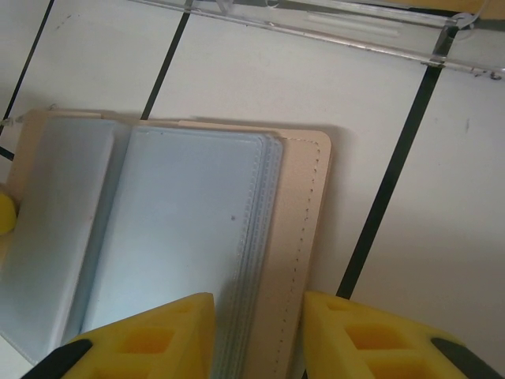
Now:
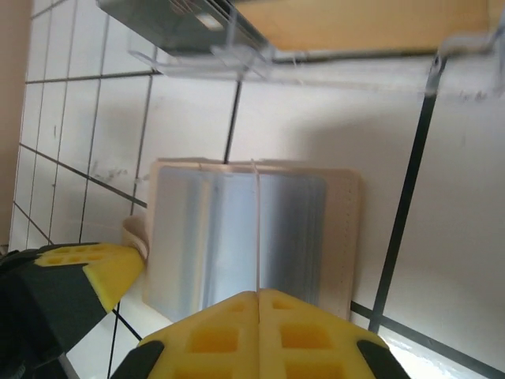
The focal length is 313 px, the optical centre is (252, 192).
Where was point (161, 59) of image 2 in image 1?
out of view
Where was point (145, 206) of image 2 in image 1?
[11, 158]
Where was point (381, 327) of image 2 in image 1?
hidden
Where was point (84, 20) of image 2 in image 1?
out of view
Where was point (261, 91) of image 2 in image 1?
[215, 28]
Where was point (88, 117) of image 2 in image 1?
out of view
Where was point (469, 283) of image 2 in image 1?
[455, 300]
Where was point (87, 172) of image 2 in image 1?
out of view
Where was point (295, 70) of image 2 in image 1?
[267, 8]
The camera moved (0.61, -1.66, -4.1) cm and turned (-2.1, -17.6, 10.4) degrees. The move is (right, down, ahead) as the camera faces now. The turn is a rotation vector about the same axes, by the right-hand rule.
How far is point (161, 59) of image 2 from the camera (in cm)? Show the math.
Same point in image 1: out of view, so can't triangulate
Depth by eye ≈ 23.0 cm
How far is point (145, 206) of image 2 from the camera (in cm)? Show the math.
Same point in image 1: (11, 158)
Lens distortion: small
Without the rotation = (11, 158) rotated by (2.1, 17.6, -10.4) degrees = (135, 182)
Shift in y = 182 − 206 = -24 px
Pixels from centre = 182 − 192 = -10 px
Depth = (focal length × move down − pixels from centre × move ahead) ÷ shift = (313 × (-1.66) − (-10) × (-4.1)) ÷ (-24) = (-519.58 − 41) ÷ (-24) = -560.58 ÷ (-24) = 23.4 cm
